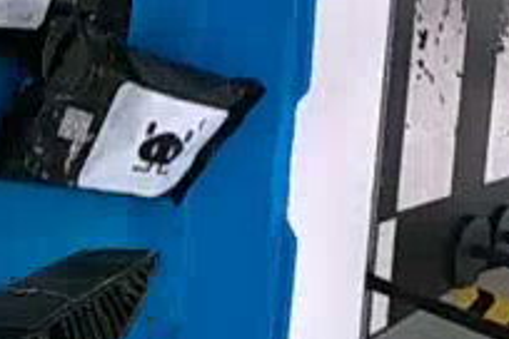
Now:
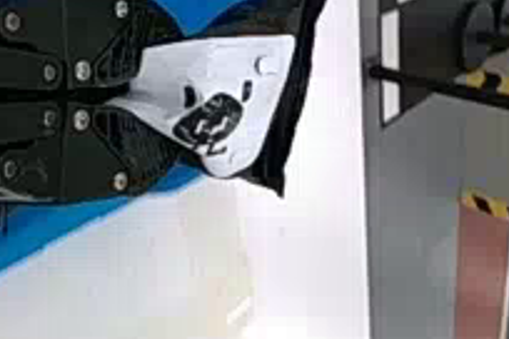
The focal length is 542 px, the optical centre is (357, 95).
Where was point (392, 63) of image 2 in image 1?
[385, 273]
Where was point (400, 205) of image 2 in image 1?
out of view
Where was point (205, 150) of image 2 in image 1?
out of view
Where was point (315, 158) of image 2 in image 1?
out of view
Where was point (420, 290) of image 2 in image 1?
out of view
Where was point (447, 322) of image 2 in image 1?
out of view
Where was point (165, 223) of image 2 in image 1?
out of view
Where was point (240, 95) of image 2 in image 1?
out of view
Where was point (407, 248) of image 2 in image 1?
out of view
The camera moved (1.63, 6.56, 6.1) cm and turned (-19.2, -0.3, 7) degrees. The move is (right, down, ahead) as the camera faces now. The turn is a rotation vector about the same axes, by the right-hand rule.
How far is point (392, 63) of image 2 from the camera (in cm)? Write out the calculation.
Same point in image 1: (385, 273)
Lens distortion: small
Corrected for the turn = (385, 273) rotated by (19.2, 0.3, -7) degrees = (396, 81)
Shift in y = 81 - 63 = 18 px
Pixels from centre = 81 - 95 = -14 px
Depth = (focal length · move down - pixels from centre · move ahead) / shift = (542 · 6.56 - (-14) · 6.1) / 18 = (3555.52 - (-85.4)) / 18 = 3640.92 / 18 = 202.3 cm
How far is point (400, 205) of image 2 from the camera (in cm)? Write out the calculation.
Same point in image 1: out of view, so can't triangulate
Depth ≈ 229.1 cm
